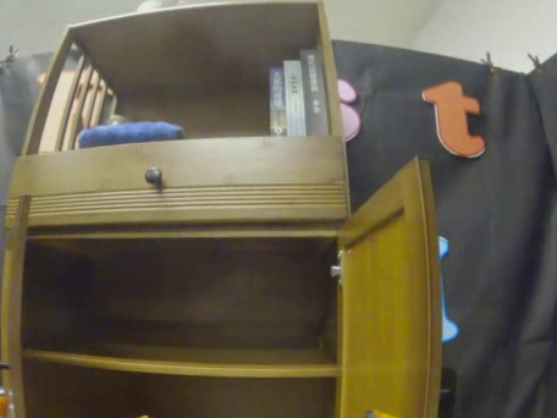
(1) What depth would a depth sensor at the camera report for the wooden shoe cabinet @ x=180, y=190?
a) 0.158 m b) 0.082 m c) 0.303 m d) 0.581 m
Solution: d
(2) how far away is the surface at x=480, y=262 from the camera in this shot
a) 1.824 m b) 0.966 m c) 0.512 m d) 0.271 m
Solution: b
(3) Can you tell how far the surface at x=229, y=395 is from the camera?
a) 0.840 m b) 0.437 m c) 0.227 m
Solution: a
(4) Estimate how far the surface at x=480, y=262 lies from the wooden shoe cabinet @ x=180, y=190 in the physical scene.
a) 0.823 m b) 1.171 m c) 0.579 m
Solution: a
